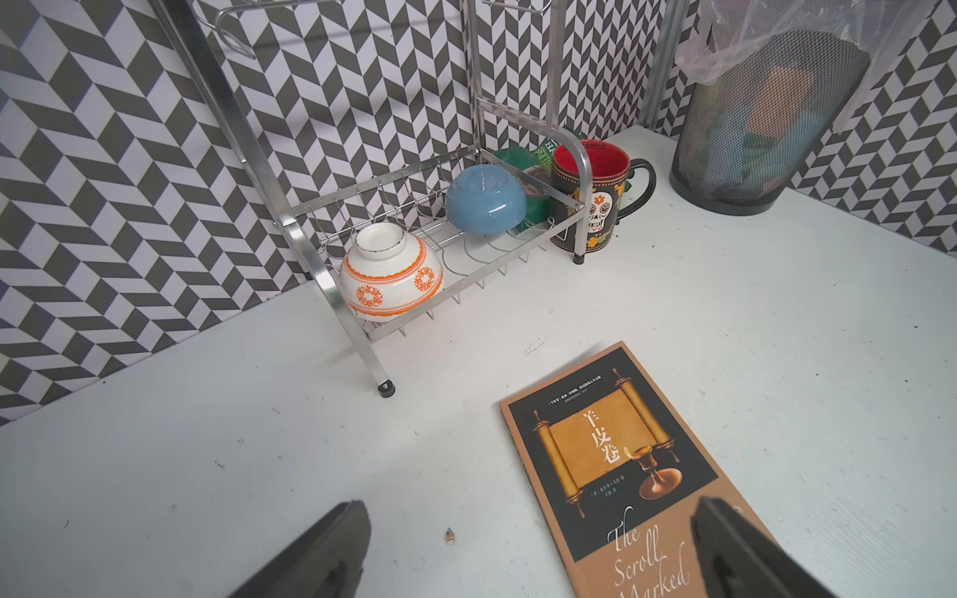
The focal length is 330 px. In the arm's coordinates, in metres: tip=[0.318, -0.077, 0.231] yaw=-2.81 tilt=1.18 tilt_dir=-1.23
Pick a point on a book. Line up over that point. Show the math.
Book: at (610, 465)
Where the gripper would land: (500, 576)
Gap right in the picture ≈ 0.104 m
Gap up in the picture ≈ 0.076 m
Picture right, in the arm's axes = (cos(yaw), sin(yaw)) = (cos(-2.81), sin(-2.81)) = (-0.946, -0.326)
Picture up, in the arm's axes = (-sin(yaw), cos(yaw)) = (0.326, -0.946)
Move = gap right · picture right + gap up · picture up = 0.104 · (-0.946, -0.326) + 0.076 · (0.326, -0.946) = (-0.074, -0.106) m
New position = tip + move = (0.318, -0.077) + (-0.074, -0.106) = (0.244, -0.183) m
Distance to move = √((-0.074)² + (-0.106)²) = 0.129 m
Lined up before the move (within 0.02 m)? 0.129 ≥ 0.02, so no
